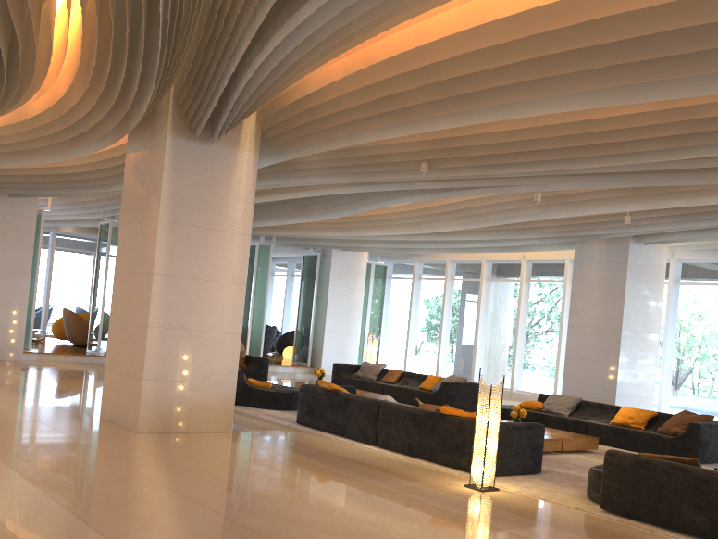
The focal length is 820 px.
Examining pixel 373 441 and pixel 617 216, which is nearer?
pixel 373 441

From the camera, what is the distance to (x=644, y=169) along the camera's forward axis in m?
9.11

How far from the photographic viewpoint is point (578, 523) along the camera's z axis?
689cm

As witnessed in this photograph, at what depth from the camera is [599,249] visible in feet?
51.8

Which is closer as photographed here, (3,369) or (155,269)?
(155,269)

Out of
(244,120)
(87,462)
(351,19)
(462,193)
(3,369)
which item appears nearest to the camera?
(351,19)

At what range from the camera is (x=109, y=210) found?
64.7ft

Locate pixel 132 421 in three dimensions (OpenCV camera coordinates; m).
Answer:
(-2.69, 1.81, 9.68)

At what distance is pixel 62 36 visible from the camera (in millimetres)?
9459

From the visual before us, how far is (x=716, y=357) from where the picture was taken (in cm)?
1642

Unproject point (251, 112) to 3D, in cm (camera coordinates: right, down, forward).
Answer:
(-126, -182, 968)

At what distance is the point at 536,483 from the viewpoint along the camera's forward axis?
336 inches

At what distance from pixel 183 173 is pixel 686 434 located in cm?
768

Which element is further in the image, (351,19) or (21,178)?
(21,178)

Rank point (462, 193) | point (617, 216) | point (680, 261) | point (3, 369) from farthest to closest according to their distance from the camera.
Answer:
point (680, 261) > point (3, 369) > point (617, 216) > point (462, 193)

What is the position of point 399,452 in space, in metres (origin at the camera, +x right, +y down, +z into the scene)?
(0.48, 2.20, 9.77)

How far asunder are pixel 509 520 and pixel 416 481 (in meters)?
1.53

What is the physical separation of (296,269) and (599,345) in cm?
1537

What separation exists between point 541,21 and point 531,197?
6.88 m

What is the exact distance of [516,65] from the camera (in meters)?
7.02

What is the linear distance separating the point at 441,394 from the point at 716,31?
1045 centimetres

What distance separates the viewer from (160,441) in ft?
29.9

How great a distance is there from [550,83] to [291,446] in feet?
16.7
